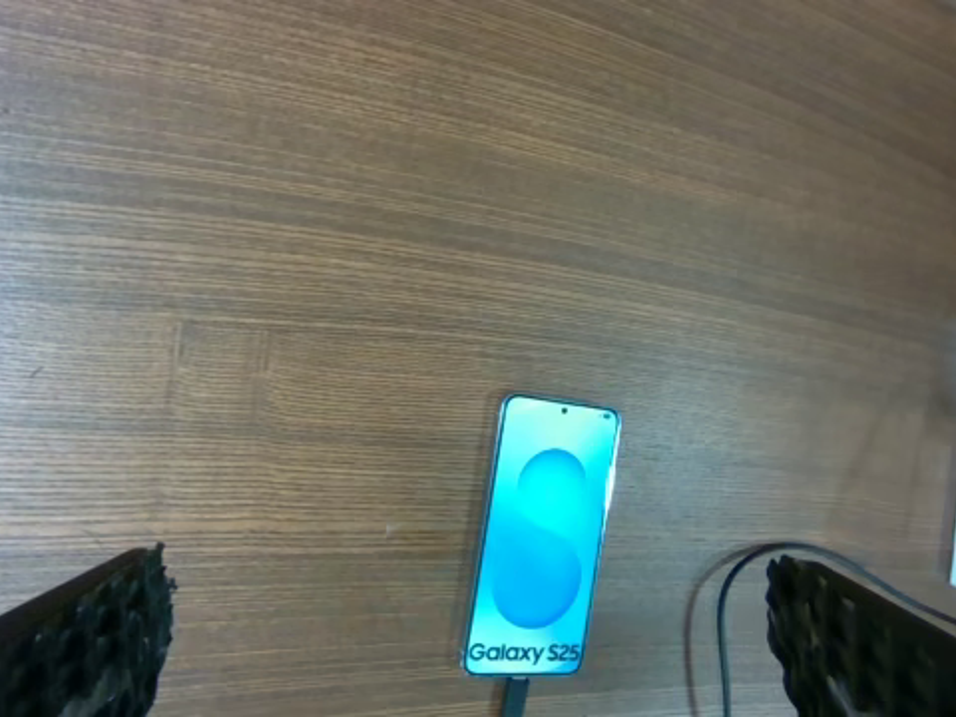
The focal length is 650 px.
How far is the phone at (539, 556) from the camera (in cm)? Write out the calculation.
Actual size: about 14.5 cm
Opposite edges: (521, 673), (564, 402)
Apparent size = sqrt((564 - 521)^2 + (673 - 402)^2) = 274 px
Distance = focal length * actual size / apparent size = 650 * 14.5 / 274 = 34.4 cm
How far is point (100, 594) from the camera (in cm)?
8.0
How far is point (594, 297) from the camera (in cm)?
36.0
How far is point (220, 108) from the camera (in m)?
0.29
